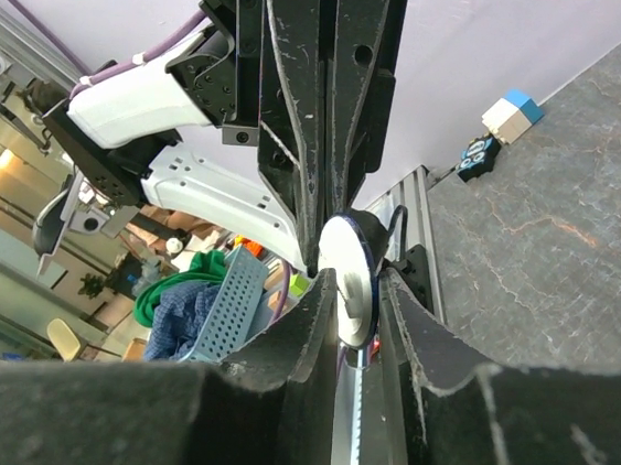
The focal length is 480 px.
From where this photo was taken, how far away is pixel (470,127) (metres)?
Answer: 0.727 m.
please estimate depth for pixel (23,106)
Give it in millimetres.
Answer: 763 mm.
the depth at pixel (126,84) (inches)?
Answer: 15.8 in.
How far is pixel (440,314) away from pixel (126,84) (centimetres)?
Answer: 37.1 cm.
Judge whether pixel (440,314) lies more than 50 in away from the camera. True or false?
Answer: False.
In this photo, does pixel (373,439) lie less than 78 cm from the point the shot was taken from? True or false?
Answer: True.
